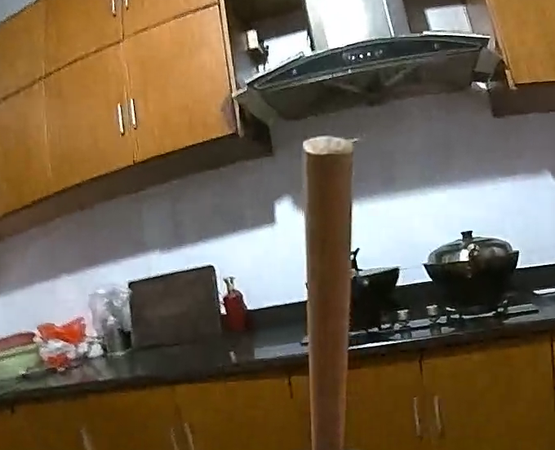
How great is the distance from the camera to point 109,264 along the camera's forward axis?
7.210ft

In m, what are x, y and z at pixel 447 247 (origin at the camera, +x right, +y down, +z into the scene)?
(0.535, 0.059, 1.535)

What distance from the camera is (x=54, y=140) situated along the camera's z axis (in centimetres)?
188.4

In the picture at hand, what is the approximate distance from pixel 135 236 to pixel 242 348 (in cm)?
84.6

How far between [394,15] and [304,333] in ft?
3.742

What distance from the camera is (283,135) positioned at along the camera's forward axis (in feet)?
6.606

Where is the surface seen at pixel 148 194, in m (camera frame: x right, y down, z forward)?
(-0.559, -0.148, 2.165)

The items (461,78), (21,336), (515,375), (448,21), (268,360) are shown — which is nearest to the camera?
(515,375)

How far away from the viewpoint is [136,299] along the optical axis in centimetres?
207.8

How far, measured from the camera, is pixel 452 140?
1832 mm

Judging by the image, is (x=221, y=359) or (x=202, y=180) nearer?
(x=221, y=359)

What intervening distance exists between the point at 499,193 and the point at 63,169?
1.667m

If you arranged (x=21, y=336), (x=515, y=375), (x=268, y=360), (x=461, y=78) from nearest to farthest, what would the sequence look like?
(x=515, y=375) < (x=268, y=360) < (x=461, y=78) < (x=21, y=336)

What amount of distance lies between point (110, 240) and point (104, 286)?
0.719 ft

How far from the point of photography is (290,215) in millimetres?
1981

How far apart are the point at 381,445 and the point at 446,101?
4.251 ft

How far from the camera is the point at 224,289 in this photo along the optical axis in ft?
6.633

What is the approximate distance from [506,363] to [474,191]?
780 mm

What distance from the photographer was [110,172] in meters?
1.816

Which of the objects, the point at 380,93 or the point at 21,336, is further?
the point at 21,336

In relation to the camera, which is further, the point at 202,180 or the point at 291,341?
the point at 202,180

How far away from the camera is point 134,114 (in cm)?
178.0

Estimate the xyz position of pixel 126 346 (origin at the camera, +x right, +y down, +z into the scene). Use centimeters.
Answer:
(-66.2, 50.0, 207.9)
